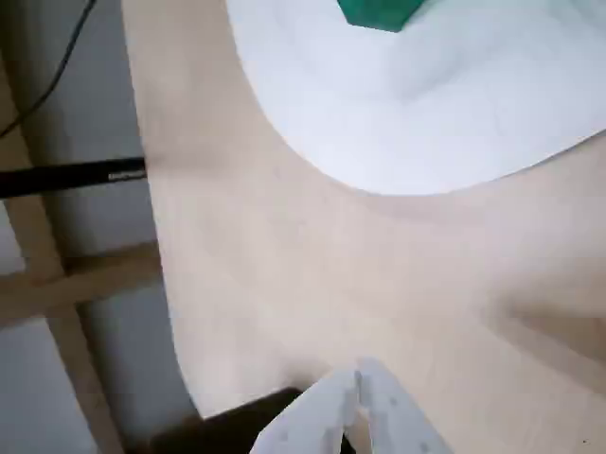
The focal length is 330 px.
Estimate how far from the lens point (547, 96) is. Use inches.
2.8 inches
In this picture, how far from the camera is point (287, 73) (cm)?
13.3 centimeters
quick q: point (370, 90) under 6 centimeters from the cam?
no
